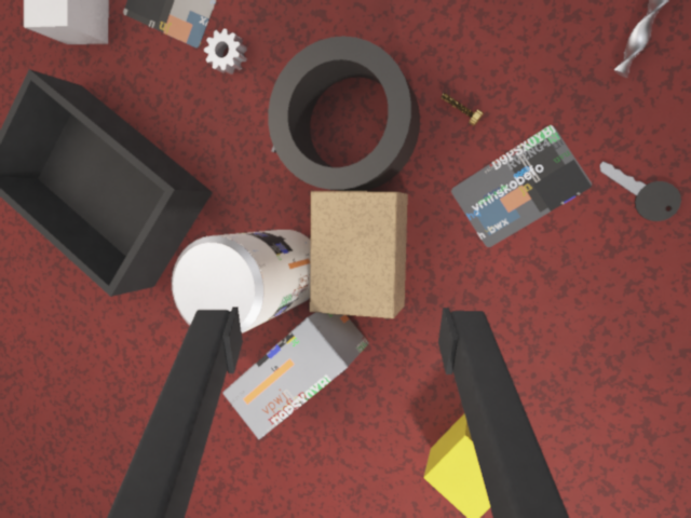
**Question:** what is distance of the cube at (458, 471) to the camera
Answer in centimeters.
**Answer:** 35.2 centimeters.

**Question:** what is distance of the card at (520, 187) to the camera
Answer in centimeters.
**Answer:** 36.4 centimeters.

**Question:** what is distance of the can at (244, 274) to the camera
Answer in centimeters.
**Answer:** 30.0 centimeters.

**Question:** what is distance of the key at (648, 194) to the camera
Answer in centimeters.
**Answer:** 34.0 centimeters.

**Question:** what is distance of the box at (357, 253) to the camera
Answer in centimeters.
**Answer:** 35.4 centimeters.

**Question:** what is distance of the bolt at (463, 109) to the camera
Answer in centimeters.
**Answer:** 36.4 centimeters.

